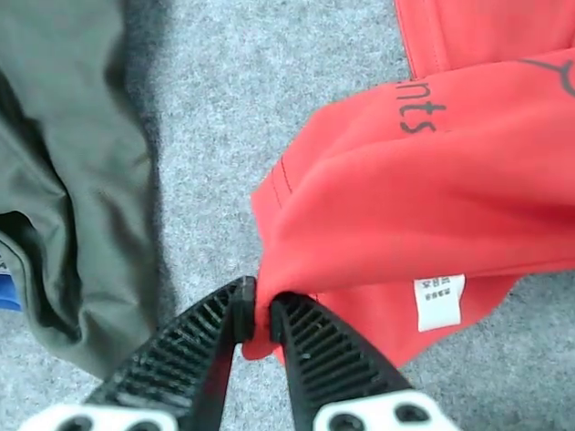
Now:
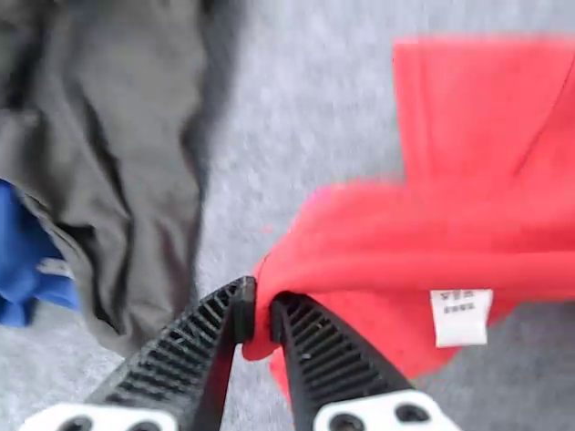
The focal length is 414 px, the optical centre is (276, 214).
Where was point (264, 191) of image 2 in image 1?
[230, 132]
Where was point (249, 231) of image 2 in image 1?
[220, 188]
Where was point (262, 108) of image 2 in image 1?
[212, 23]
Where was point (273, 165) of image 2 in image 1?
[238, 97]
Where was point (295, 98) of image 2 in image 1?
[253, 2]
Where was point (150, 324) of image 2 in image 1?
[112, 322]
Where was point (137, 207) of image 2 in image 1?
[71, 178]
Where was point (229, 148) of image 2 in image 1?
[177, 83]
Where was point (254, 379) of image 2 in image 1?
[254, 366]
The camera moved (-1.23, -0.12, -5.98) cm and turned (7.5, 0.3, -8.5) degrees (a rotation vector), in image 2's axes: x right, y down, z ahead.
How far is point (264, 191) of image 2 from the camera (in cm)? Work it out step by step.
Match in image 1: (230, 132)
Lens distortion: small
With the camera's turn undone = (230, 132) rotated by (-7.5, -0.3, 8.5) degrees = (237, 181)
Shift in x = 237 - 264 = -27 px
Pixels from centre = 237 - 276 = -39 px
Depth = (focal length · move right - pixels from centre · move ahead) / shift = (414 · (-1.23) - (-39) · (-5.98)) / (-27) = (-509.22 - 233.22) / (-27) = -742.44 / (-27) = 27.5 cm
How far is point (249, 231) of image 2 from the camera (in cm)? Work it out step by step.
Match in image 1: (220, 188)
Lens distortion: small
With the camera's turn undone = (220, 188) rotated by (-7.5, -0.3, 8.5) degrees = (218, 234)
Shift in x = 218 - 249 = -31 px
Pixels from centre = 218 - 276 = -58 px
Depth = (focal length · move right - pixels from centre · move ahead) / shift = (414 · (-1.23) - (-58) · (-5.98)) / (-31) = (-509.22 - 346.84) / (-31) = -856.06 / (-31) = 27.6 cm
